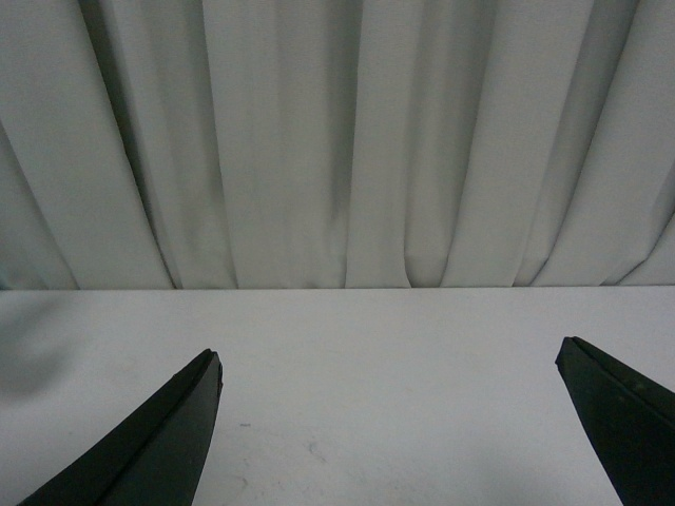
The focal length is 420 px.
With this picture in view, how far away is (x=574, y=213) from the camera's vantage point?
0.475 m

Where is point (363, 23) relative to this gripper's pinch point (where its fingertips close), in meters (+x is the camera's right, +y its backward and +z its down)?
(0.014, -0.261, -0.226)

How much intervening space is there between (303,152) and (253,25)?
0.126 meters

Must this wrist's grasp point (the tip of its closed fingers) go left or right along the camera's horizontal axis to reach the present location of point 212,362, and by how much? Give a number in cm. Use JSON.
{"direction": "left", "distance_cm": 3.6}

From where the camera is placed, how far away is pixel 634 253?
514mm

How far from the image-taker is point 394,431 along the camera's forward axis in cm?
37.7

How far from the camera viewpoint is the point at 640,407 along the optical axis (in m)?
0.075

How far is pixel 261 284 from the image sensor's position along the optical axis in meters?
0.559

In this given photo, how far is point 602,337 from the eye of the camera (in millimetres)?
476

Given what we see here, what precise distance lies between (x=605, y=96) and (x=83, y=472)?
0.503m

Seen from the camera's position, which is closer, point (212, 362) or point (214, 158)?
point (212, 362)

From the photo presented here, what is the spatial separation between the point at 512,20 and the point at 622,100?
139 millimetres

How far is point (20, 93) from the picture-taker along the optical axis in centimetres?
40.9

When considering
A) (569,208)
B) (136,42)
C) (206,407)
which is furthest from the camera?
(569,208)

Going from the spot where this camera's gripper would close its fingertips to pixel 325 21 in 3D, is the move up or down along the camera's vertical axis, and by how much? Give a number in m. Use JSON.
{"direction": "up", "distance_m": 0.238}

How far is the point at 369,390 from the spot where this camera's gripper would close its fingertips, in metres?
0.338

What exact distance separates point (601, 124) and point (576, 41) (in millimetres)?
95

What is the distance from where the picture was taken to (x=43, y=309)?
0.536 m

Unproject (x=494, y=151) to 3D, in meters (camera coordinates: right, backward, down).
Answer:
(0.159, -0.425, -0.109)

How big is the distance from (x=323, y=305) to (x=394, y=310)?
0.091 meters

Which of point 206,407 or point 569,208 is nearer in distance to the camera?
point 206,407

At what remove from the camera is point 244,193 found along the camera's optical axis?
0.469 m

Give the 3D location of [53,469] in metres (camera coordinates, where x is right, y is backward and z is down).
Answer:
(-0.241, -0.353, 0.180)

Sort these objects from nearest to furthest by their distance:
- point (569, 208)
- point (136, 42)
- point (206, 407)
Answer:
point (206, 407) < point (136, 42) < point (569, 208)

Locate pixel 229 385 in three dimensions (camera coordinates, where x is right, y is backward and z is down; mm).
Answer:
(-111, -430, 131)

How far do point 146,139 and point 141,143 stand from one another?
20 mm

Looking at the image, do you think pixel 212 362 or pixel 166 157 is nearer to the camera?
pixel 212 362
